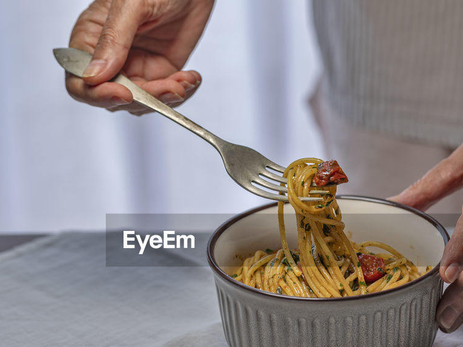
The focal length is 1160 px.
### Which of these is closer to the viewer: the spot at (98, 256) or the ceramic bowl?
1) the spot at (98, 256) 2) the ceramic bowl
2) the ceramic bowl

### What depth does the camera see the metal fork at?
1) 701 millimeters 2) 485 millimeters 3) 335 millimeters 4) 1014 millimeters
1) 701 millimeters

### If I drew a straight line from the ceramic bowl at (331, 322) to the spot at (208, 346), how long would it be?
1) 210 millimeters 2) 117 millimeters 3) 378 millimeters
2) 117 millimeters

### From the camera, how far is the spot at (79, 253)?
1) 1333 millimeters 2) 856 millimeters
2) 856 millimeters

